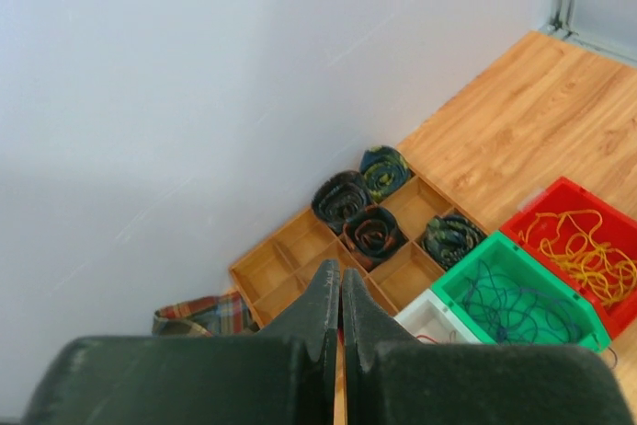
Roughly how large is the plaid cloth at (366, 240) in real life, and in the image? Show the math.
Physical span ≈ 8.4 cm
Endpoints: (350, 252), (395, 220)
Span in pixels = √((395 - 350)² + (252 - 220)²) = 55 px
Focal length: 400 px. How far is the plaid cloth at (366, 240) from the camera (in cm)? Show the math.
Depth = focal length · physical span / span in pixels = 400 · 8.4 / 55 = 61.1 cm
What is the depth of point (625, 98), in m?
0.658
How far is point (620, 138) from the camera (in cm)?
62.6
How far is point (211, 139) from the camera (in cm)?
50.9
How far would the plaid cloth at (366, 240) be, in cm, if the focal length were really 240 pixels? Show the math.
Depth = focal length · physical span / span in pixels = 240 · 8.4 / 55 = 36.7 cm
